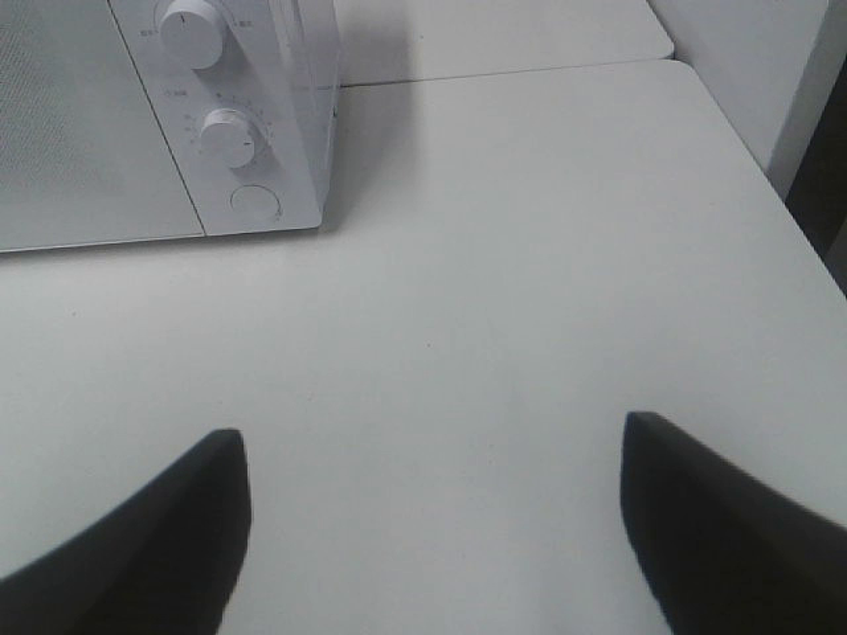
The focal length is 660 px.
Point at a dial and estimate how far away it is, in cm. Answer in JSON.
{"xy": [192, 27], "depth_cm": 38.6}
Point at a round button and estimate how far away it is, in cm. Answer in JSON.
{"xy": [254, 201], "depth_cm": 49.8}
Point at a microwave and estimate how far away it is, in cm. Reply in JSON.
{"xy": [160, 118], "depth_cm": 44.3}
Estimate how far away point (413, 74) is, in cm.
69.5
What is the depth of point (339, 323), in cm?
46.6
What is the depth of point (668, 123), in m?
0.608
